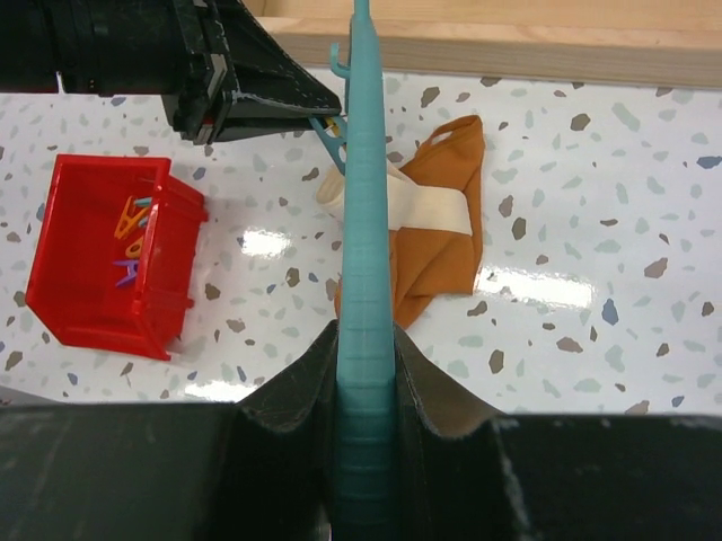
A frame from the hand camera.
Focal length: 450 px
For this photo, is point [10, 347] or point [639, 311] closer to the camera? point [639, 311]
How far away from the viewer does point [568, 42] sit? about 0.362 m
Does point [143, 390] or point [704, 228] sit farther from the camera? point [143, 390]
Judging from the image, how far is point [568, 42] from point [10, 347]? about 0.635 m
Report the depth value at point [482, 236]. about 0.399 m
